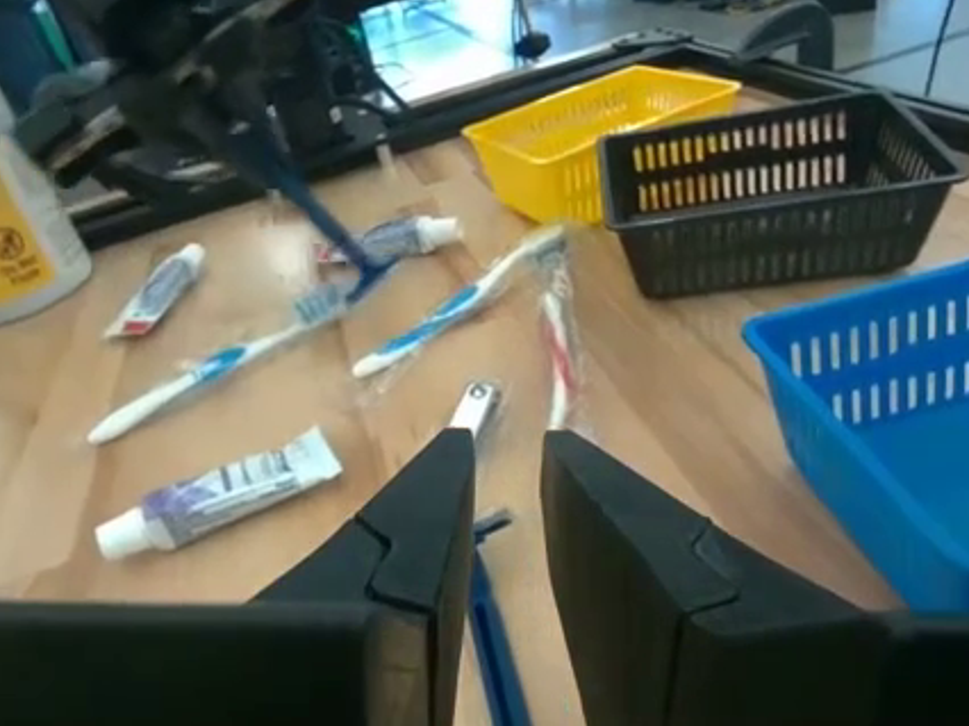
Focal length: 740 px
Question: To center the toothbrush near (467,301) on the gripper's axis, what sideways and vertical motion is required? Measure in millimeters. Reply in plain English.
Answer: The sideways and vertical offset from the gripper's axis to the toothbrush near (467,301) is 1 mm left and 73 mm down.

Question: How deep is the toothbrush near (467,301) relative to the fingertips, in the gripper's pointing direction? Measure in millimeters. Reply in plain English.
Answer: The along-axis distance from the fingertips to the toothbrush near (467,301) works out to 294 mm.

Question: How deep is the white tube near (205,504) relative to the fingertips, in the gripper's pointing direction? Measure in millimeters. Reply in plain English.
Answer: The along-axis distance from the fingertips to the white tube near (205,504) works out to 161 mm.

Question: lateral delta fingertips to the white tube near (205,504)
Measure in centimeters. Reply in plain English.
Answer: To line the gripper up with the white tube near (205,504), it needs to move 11.0 cm left.

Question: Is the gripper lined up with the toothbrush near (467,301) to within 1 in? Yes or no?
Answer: No

